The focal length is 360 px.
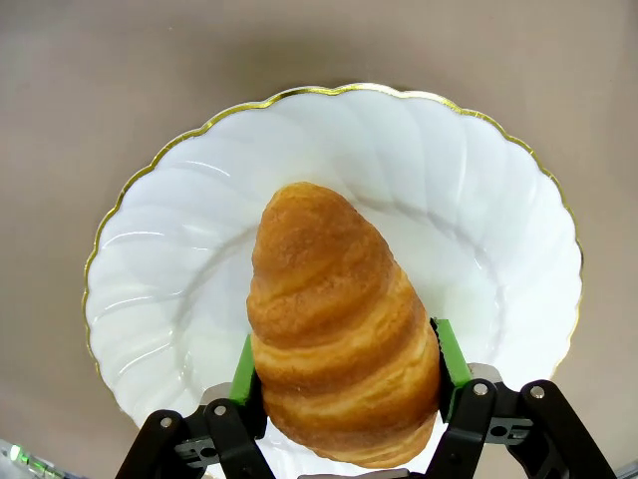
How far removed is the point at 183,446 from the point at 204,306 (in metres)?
0.057

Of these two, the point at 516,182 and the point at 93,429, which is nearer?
the point at 516,182

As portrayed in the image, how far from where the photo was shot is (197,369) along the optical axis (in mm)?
148

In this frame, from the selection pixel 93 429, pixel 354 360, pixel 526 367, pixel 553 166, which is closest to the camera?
pixel 354 360

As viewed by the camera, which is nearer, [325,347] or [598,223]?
[325,347]

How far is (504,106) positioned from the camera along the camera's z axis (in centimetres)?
11.3

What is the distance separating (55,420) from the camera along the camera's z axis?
17.8 cm

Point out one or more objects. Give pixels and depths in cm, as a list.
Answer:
- white plate [180, 259]: 12.1 cm
- bread [338, 336]: 10.0 cm

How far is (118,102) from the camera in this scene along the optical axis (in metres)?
0.103

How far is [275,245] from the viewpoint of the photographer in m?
0.098

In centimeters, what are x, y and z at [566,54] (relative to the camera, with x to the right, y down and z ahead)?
(9.7, -7.5, 10.4)

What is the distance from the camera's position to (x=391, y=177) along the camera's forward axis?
0.365 feet

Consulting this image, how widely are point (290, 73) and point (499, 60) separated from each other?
0.074 m

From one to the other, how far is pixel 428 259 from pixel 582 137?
3.47 inches

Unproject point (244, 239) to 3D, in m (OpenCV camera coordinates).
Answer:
(-0.025, -0.002, 0.121)

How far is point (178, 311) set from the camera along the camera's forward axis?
0.132 meters

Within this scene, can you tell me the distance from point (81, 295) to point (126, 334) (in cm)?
3.0

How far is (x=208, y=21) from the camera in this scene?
0.095 metres
